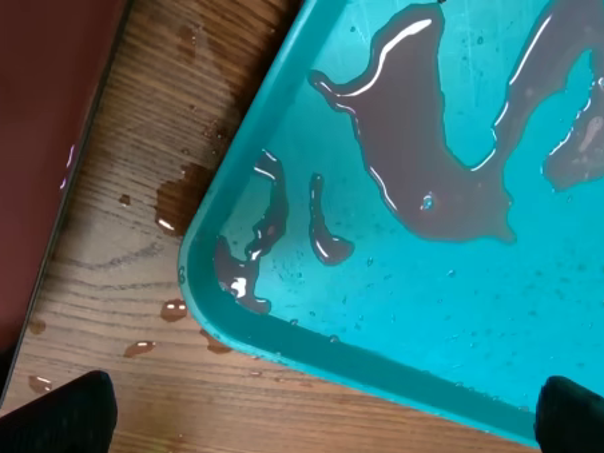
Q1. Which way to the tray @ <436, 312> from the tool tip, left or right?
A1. I'm going with right.

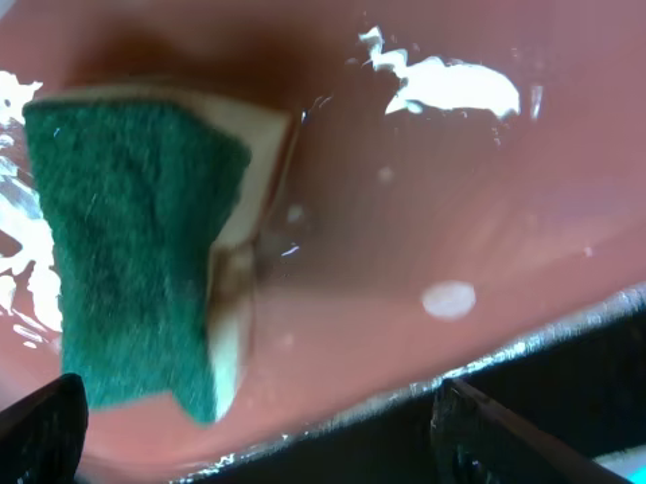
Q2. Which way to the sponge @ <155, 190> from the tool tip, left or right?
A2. I'm going with left.

